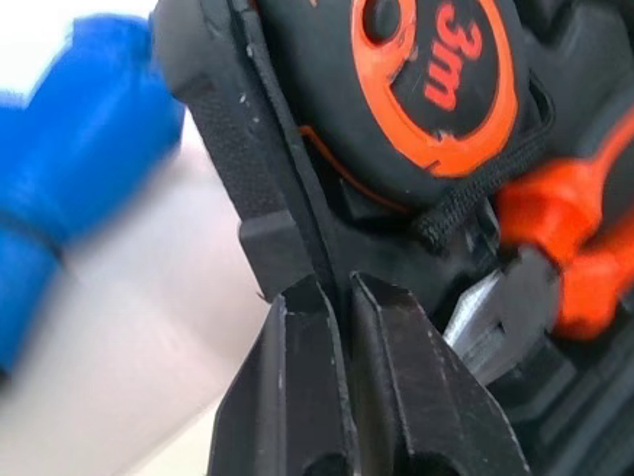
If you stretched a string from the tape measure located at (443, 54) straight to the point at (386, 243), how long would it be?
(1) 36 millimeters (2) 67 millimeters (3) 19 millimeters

(1) 36 millimeters

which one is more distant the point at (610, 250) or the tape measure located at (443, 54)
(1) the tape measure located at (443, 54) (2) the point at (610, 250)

(2) the point at (610, 250)

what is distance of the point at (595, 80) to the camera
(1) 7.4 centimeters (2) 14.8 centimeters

(2) 14.8 centimeters

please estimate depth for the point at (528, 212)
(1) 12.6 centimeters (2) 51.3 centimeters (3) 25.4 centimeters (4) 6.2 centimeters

(1) 12.6 centimeters

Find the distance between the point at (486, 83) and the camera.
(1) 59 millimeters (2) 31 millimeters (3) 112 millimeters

(3) 112 millimeters

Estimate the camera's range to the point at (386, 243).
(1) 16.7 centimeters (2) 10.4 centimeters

(2) 10.4 centimeters

